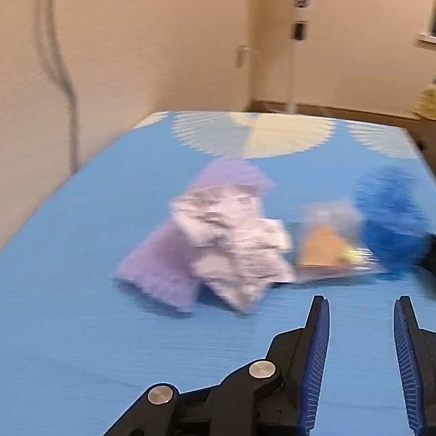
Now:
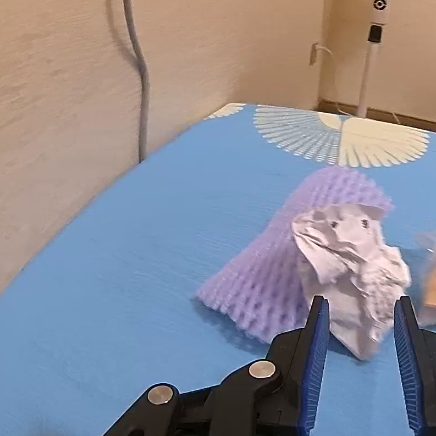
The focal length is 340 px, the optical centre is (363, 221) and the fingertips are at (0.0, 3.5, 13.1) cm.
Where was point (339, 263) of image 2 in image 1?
[210, 230]
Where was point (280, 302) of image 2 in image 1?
[175, 269]
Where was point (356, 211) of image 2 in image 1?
[234, 191]
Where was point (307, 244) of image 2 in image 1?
[183, 217]
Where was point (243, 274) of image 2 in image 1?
[149, 250]
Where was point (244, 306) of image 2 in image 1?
[149, 275]
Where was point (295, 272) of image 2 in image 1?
[185, 244]
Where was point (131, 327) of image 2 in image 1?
[67, 305]
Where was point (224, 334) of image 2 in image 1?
[138, 303]
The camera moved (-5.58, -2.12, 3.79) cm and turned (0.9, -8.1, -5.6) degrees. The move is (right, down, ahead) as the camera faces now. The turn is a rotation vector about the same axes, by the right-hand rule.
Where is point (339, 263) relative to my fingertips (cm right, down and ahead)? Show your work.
Match in image 1: (210, 230)
Lens distortion: too large to triangulate
Depth ≈ 18.0 cm
Right of the camera = (x − centre x) × depth / focal length = (339 − 363) × 18.0 / 340 = -1.3 cm
Down from the camera = (y − centre y) × depth / focal length = (263 − 221) × 18.0 / 340 = 2.2 cm
From the fingertips = (right, down, depth) − fingertips = (-1.3, 2.2, 18.0) − (0.0, 3.5, 13.1) = (-1.3, -1.3, 4.9) cm
If I closed now, would that point be between the fingertips? no
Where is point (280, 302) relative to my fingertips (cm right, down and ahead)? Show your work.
Match in image 1: (175, 269)
Lens distortion: too large to triangulate
Depth ≈ 18.2 cm
Right of the camera ≈ -4.6 cm
Down from the camera ≈ 4.5 cm
From the fingertips = (right, down, depth) − fingertips = (-4.6, 4.5, 18.2) − (0.0, 3.5, 13.1) = (-4.6, 1.0, 5.1) cm
If I closed now, would that point be between the fingertips? no
